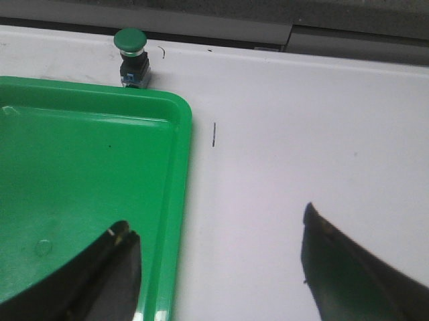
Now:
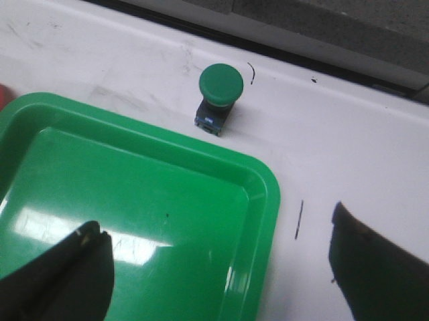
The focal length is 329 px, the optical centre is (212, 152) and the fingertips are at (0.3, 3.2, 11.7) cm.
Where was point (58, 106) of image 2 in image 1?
[10, 82]
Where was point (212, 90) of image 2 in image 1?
[124, 42]
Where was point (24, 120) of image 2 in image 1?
out of view
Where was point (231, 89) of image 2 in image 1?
[137, 40]
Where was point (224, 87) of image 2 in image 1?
[132, 40]
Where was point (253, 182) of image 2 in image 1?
[173, 112]
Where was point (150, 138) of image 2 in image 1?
[87, 92]
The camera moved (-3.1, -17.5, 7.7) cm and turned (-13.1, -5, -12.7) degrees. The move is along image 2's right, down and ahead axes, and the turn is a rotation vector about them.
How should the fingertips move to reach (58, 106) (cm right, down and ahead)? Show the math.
Match in image 1: (10, 82)
Lens distortion: small
Corrected for the turn = (10, 82) rotated by (13.1, 5, 12.7) degrees = (60, -39)
Parallax in y = -39 - 106 = -145 px
Pixels from centre = -39 - 152 = -191 px
Depth = (focal length × move down - pixels from centre × move ahead) / parallax = (329 × (-17.5) - (-191) × 7.7) / (-145) = (-5757.5 - (-1470.7)) / (-145) = -4286.8 / (-145) = 29.6 cm
Right of the camera ≈ -13.7 cm
Down from the camera ≈ -4.1 cm
From the fingertips = (right, down, depth) - fingertips = (-13.7, -4.1, 29.6) - (0.3, 3.2, 11.7) = (-14.0, -7.3, 17.9) cm
Between the fingers? no
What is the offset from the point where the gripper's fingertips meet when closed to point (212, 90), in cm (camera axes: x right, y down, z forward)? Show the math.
Match in image 1: (124, 42)
Lens distortion: small
Corrected for the turn = (124, 42) rotated by (13.1, 5, 12.7) degrees = (183, -63)
Parallax in y = -63 - 90 = -153 px
Pixels from centre = -63 - 152 = -215 px
Depth = (focal length × move down - pixels from centre × move ahead) / parallax = (329 × (-17.5) - (-215) × 7.7) / (-153) = (-5757.5 - (-1655.5)) / (-153) = -4102 / (-153) = 26.8 cm
Right of the camera = (x - centre x) × depth / focal length = (212 - 212) × 26.8 / 329 = 0.0 cm
Down from the camera = (y - centre y) × depth / focal length = (90 - 152) × 26.8 / 329 = -5.1 cm
From the fingertips = (right, down, depth) - fingertips = (0.0, -5.1, 26.8) - (0.3, 3.2, 11.7) = (-0.3, -8.3, 15.1) cm
Between the fingers? no
